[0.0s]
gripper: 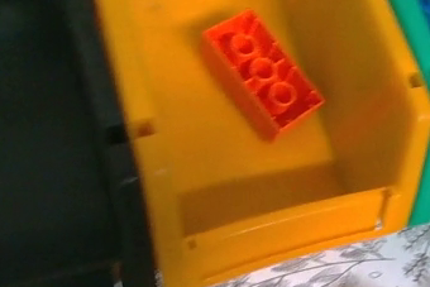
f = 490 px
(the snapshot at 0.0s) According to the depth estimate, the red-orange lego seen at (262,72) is 25.6 cm from the camera.
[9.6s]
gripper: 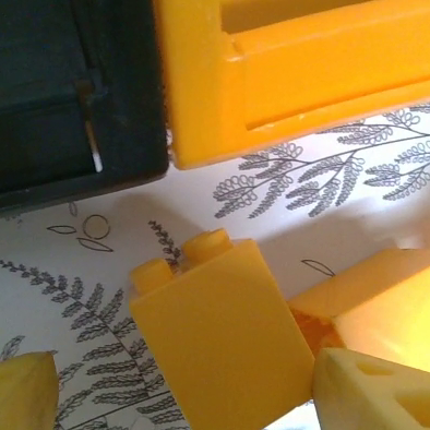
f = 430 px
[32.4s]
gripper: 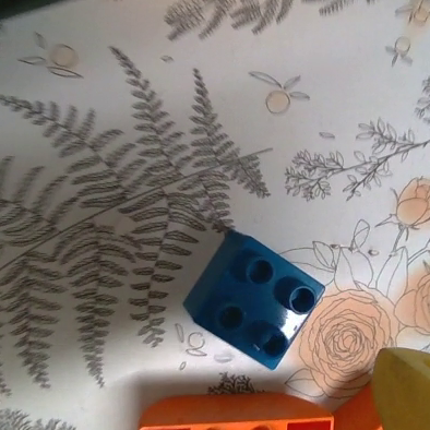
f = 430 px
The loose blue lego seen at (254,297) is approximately 3.4 cm in width.
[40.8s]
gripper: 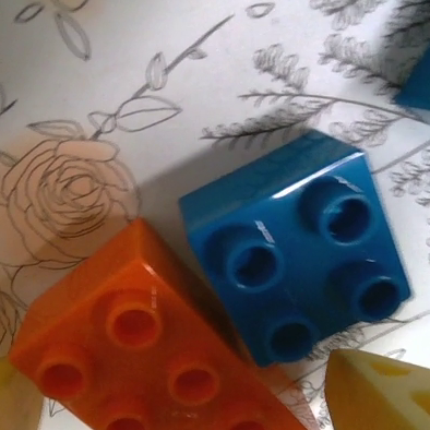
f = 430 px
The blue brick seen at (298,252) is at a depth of 7.2 cm.
